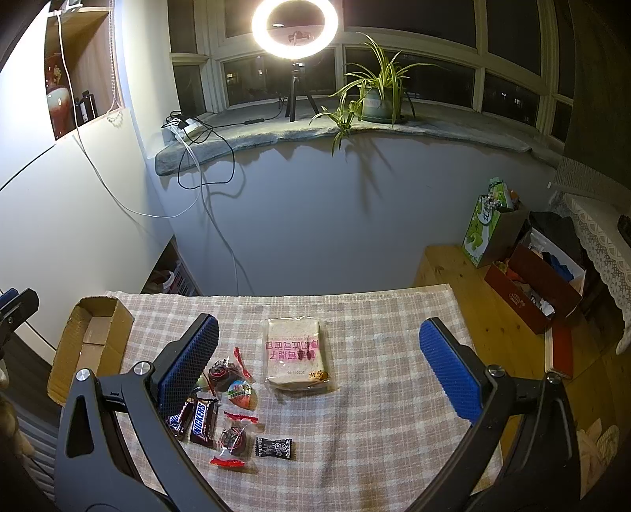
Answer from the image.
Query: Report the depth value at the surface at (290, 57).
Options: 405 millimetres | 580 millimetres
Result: 580 millimetres
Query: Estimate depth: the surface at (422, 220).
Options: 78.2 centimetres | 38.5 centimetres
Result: 78.2 centimetres
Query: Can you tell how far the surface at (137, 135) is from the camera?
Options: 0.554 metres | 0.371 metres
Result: 0.554 metres
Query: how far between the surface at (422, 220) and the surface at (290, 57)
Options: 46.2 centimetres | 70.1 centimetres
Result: 70.1 centimetres
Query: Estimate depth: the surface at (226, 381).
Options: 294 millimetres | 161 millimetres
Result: 294 millimetres
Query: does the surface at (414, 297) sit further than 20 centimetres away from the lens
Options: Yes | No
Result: Yes
